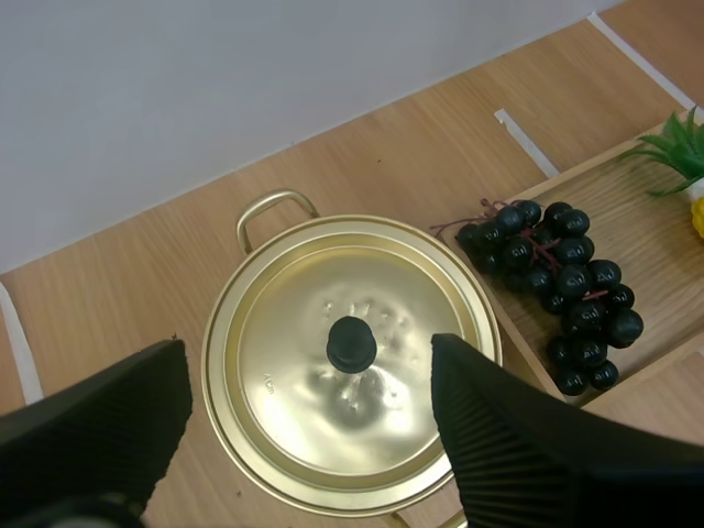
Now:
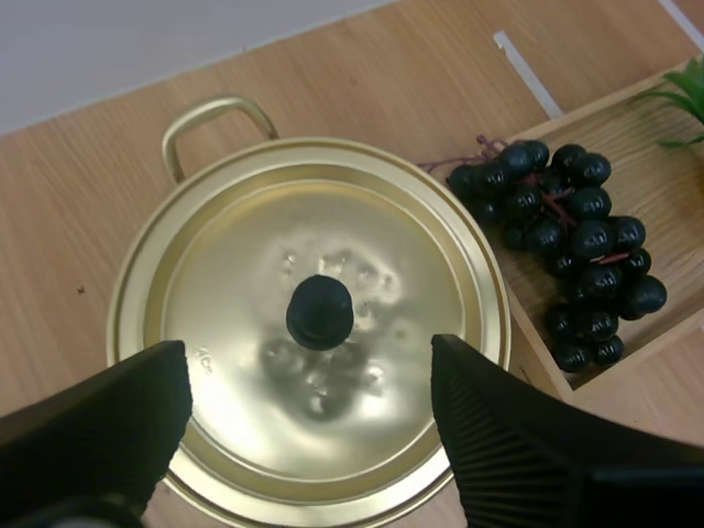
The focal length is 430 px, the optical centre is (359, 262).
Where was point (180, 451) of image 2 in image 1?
[252, 450]
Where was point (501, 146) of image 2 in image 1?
[500, 207]
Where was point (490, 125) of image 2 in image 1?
[495, 188]
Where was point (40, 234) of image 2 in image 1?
[145, 295]
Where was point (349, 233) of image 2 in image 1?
[373, 285]
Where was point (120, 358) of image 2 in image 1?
[209, 381]
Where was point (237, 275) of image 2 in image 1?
[290, 319]
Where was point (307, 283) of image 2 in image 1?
[339, 322]
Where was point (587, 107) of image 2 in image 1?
[577, 168]
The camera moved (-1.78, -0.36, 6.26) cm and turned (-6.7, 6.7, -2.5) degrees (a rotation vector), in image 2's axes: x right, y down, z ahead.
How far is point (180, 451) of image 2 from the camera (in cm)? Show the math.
Same point in image 1: (252, 450)
Lens distortion: small
With the camera's turn undone = (252, 450) rotated by (6.7, -6.7, 2.5) degrees = (196, 393)
Shift in y = 393 - 451 = -58 px
Pixels from centre = 393 - 262 = 131 px
Depth = (focal length * move down - pixels from centre * move ahead) / shift = (430 * (-0.36) - 131 * 6.26) / (-58) = (-154.8 - 820.06) / (-58) = -974.86 / (-58) = 16.8 cm
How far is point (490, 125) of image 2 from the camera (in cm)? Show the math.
Same point in image 1: (495, 188)
Lens distortion: small
With the camera's turn undone = (495, 188) rotated by (6.7, -6.7, 2.5) degrees = (448, 143)
Shift in x = 448 - 490 = -42 px
Pixels from centre = 448 - 359 = 89 px
Depth = (focal length * move right - pixels from centre * move ahead) / shift = (430 * (-1.78) - 89 * 6.26) / (-42) = (-765.4 - 557.14) / (-42) = -1322.54 / (-42) = 31.5 cm
